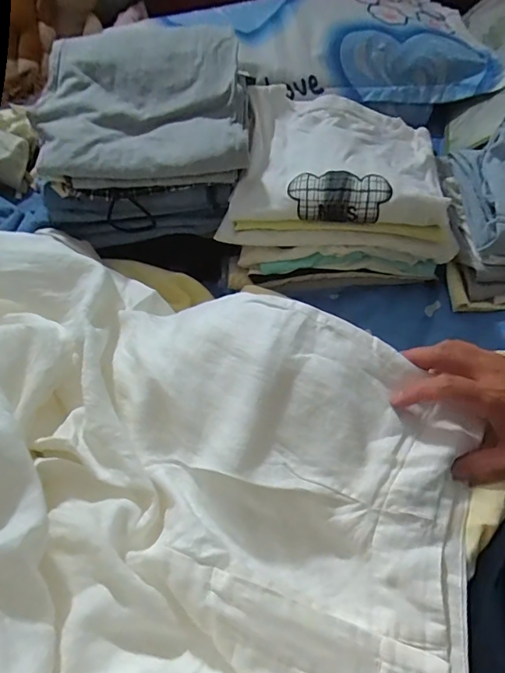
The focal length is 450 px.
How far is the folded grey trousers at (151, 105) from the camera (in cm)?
55.8
